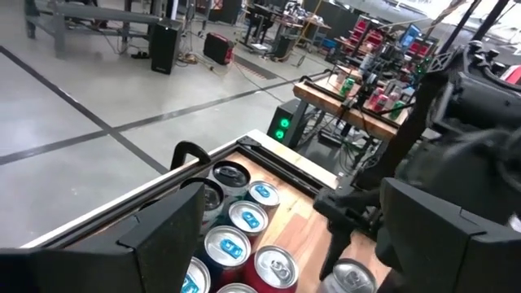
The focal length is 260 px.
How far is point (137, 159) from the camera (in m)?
1.945
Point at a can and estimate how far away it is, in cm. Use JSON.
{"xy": [270, 268], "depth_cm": 29.8}
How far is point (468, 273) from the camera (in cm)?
6.4
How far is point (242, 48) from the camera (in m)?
5.797
